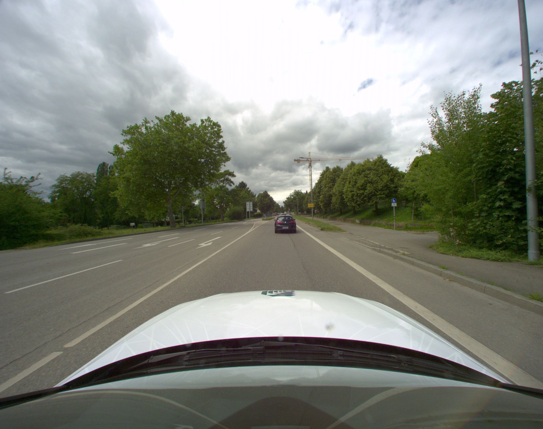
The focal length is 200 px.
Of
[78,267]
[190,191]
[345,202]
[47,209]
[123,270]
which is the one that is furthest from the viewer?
[345,202]

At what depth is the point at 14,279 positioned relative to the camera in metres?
5.09

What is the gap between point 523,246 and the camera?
5575 mm

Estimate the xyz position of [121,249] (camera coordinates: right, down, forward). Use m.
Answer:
(-7.28, 1.68, 9.61)

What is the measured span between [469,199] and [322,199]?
122ft

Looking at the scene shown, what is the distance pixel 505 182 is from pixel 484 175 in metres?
0.50

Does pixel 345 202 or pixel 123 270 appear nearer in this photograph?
pixel 123 270

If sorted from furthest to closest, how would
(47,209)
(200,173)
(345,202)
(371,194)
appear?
(345,202) → (200,173) → (371,194) → (47,209)

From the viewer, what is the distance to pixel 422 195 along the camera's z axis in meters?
8.63

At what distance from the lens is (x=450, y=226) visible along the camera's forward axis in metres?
7.43

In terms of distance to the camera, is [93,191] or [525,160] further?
[93,191]

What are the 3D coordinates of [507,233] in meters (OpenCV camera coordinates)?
(6.57, 0.55, 5.74)

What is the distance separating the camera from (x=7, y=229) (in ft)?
42.4

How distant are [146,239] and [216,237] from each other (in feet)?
14.7

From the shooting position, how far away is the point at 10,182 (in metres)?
12.9

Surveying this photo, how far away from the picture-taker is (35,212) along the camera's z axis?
14.4m

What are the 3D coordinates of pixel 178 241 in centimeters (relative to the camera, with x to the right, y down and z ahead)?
(-572, 166, 1204)

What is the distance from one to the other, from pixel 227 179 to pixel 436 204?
40431mm

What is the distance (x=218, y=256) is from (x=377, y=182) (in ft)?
75.6

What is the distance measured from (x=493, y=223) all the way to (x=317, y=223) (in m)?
16.9

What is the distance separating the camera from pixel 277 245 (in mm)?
10010

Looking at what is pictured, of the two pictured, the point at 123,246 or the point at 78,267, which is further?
the point at 123,246

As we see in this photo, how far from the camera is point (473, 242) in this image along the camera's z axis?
703 cm
